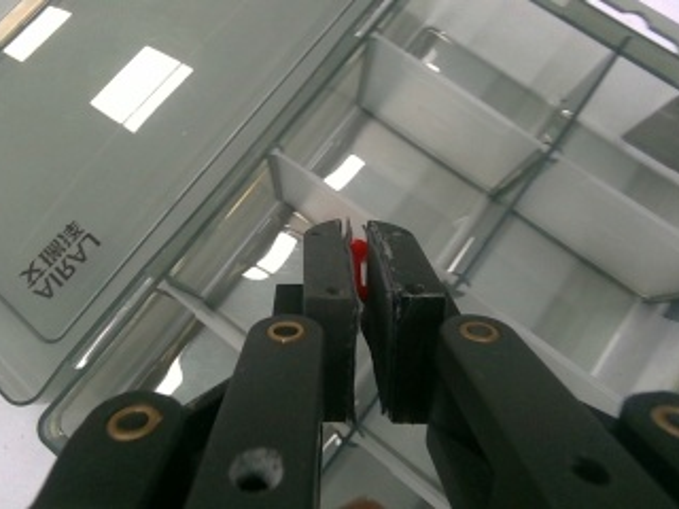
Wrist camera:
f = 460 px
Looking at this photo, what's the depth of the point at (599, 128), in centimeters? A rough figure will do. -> Looks like 18 cm.
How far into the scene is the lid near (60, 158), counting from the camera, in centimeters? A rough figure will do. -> Somewhere near 17 cm.
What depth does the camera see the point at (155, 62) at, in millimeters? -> 179 mm from the camera.
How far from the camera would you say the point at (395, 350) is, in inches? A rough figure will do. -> Its depth is about 3 in.
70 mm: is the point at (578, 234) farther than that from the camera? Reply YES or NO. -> YES.
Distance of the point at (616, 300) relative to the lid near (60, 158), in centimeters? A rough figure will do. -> Roughly 21 cm.
